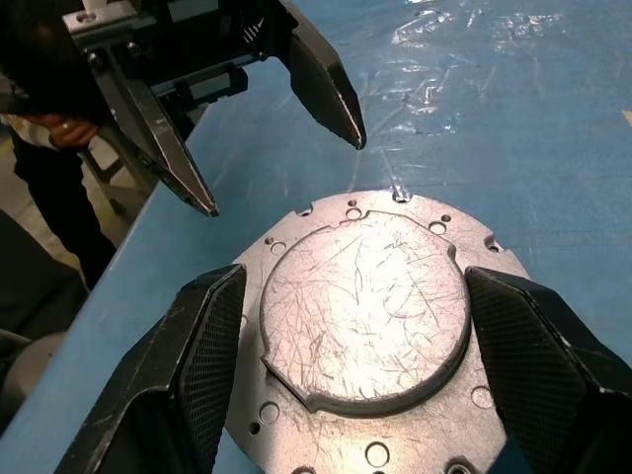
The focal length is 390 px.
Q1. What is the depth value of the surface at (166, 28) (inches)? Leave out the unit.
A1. 5.5

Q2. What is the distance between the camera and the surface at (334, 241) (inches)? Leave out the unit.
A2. 4.4

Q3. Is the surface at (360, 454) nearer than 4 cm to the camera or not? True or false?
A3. False.

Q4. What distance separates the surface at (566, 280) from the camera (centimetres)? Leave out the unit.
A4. 15.0

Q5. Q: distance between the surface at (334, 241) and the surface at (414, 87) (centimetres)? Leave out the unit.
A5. 19.0

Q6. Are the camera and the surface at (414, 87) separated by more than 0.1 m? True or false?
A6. True.

